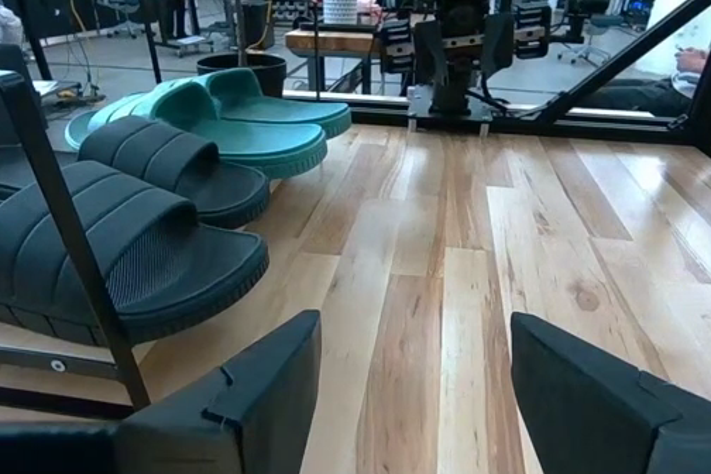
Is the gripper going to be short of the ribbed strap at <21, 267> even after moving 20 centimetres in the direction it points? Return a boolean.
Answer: False
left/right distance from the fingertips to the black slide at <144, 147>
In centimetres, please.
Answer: 18.2 centimetres to the left.
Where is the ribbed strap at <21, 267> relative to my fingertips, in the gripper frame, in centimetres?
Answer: 18.6 centimetres to the left, then 2.5 centimetres down, then 10.8 centimetres forward.
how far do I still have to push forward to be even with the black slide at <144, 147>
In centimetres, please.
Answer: 23.8 centimetres.
